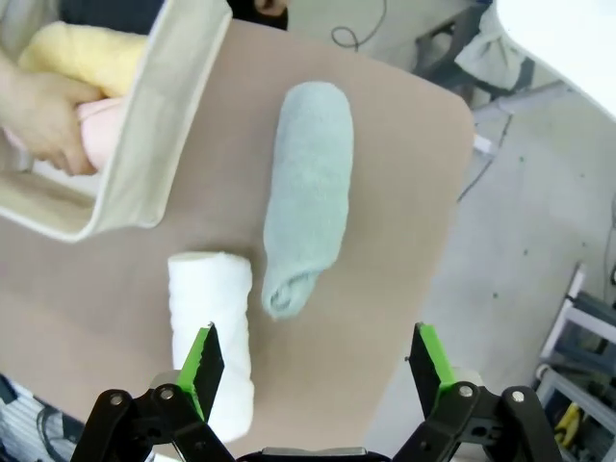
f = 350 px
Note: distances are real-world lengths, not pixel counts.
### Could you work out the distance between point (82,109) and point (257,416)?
approximately 41 centimeters

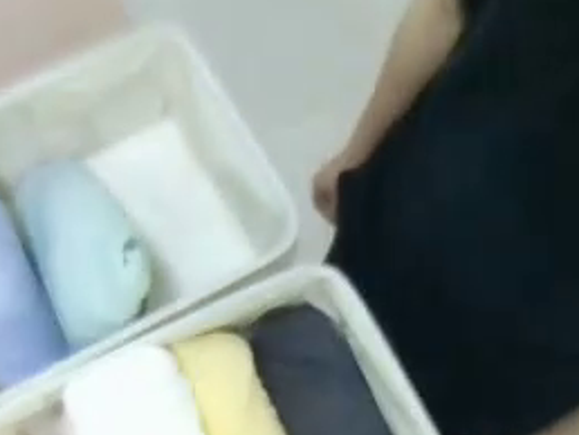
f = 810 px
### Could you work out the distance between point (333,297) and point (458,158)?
approximately 14 centimeters

